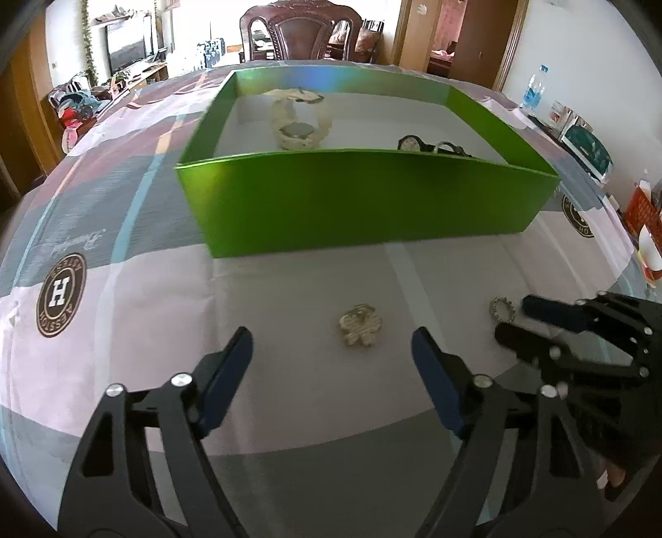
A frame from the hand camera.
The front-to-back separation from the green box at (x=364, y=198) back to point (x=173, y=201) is 0.048 metres.
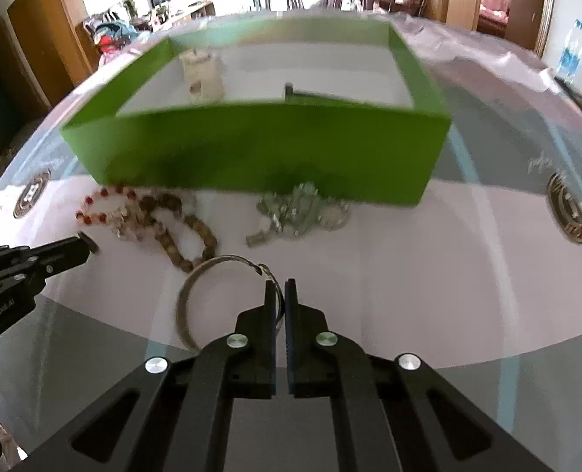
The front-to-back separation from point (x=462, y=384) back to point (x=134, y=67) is 0.100 metres.
